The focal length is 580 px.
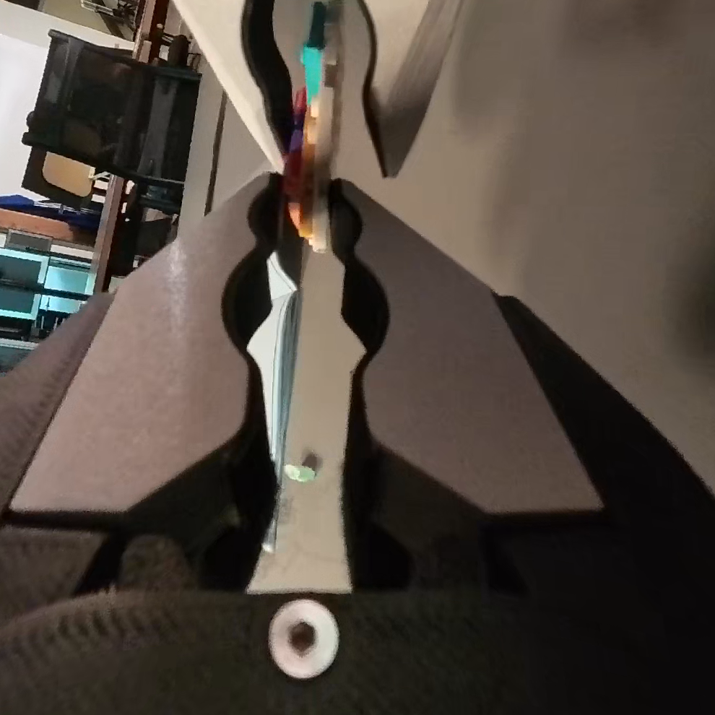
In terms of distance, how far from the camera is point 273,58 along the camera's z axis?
12.7 cm

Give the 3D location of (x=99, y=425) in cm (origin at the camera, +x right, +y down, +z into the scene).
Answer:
(-3.3, 0.8, 7.4)

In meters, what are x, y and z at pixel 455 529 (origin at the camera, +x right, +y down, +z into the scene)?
(0.010, 0.018, 0.071)

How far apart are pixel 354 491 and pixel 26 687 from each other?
19.0 centimetres

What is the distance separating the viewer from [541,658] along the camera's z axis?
5.7 cm

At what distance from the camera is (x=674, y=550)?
0.227 ft

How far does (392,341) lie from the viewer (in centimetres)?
8.9

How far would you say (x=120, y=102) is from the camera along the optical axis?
6.332ft

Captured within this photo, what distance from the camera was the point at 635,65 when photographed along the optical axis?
0.137 meters

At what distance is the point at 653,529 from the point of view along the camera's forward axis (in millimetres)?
71

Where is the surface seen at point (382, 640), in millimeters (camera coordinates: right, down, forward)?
(2, 23, 57)

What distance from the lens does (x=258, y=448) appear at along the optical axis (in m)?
0.079

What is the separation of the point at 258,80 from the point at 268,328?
0.704ft

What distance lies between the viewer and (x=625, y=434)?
7.9 centimetres
